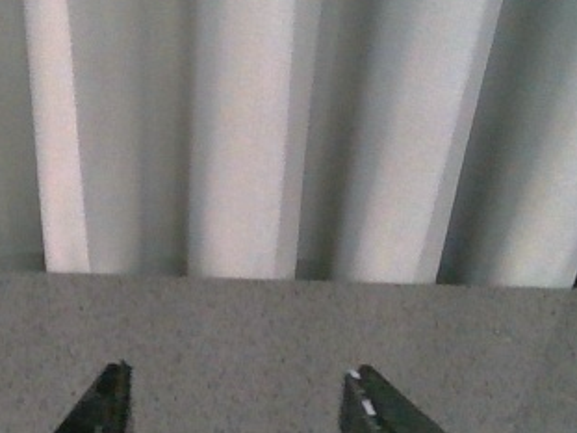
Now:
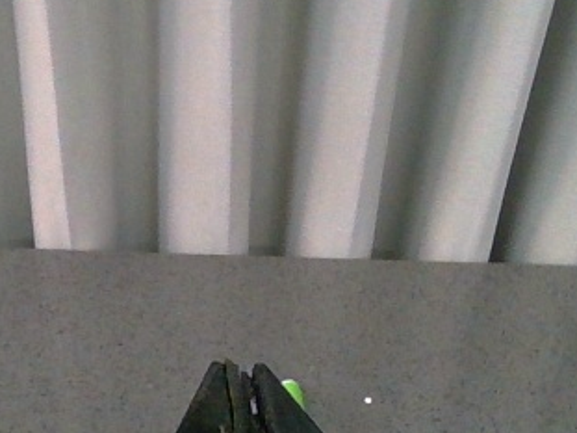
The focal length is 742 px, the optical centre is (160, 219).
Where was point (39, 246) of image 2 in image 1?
[53, 270]
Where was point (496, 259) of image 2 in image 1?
out of view
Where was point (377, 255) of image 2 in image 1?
[444, 281]
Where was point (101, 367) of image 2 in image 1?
[136, 429]
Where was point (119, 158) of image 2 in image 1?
[146, 168]
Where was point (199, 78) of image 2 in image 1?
[248, 76]
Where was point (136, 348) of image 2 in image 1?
[176, 404]
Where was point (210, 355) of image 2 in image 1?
[265, 413]
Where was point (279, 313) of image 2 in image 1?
[341, 355]
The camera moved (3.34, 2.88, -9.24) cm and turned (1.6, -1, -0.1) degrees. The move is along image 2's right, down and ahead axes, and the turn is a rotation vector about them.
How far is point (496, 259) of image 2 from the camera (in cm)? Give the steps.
Same point in image 1: out of view, so can't triangulate
Estimated depth: about 64.4 cm
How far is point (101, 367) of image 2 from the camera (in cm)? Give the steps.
Same point in image 1: (136, 429)
Lens distortion: small
Without the rotation = (136, 429) rotated by (-1.6, 1, 0.1) degrees = (148, 451)
Parallax in y = 451 - 367 = 84 px
Pixels from centre = 451 - 219 = 232 px
Depth = (focal length * move down - pixels from centre * move ahead) / parallax = (742 * 2.88 - 232 * (-9.24)) / 84 = (2136.96 - (-2143.68)) / 84 = 4280.64 / 84 = 51.0 cm
